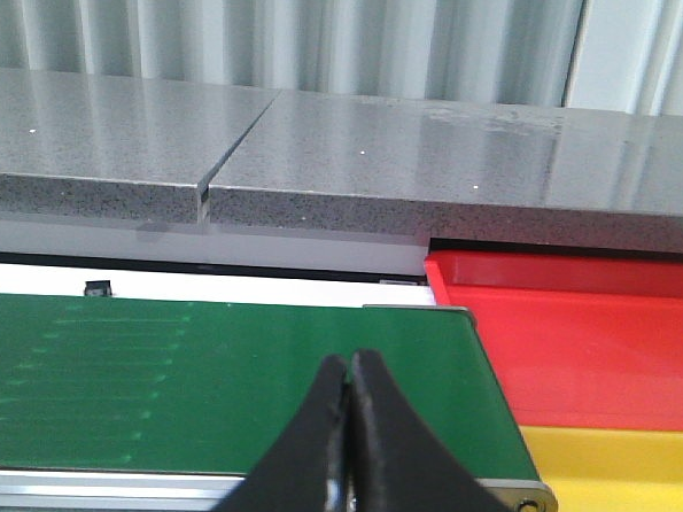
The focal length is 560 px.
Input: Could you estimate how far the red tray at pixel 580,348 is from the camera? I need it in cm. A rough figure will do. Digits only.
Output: 48
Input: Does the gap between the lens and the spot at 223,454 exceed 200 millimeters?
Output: yes
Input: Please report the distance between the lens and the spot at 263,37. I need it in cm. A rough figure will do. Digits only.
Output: 108
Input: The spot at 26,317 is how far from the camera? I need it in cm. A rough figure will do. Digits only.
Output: 36
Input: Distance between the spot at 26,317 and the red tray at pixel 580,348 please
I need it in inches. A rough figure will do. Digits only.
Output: 17
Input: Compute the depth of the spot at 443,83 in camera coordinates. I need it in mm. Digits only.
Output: 1087
